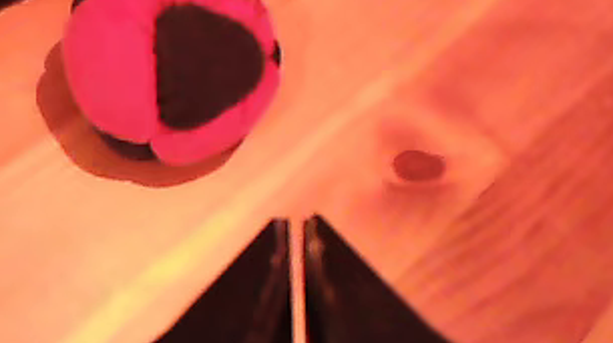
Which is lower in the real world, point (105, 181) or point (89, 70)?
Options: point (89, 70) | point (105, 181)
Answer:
point (105, 181)
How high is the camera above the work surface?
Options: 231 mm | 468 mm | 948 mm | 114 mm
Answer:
231 mm
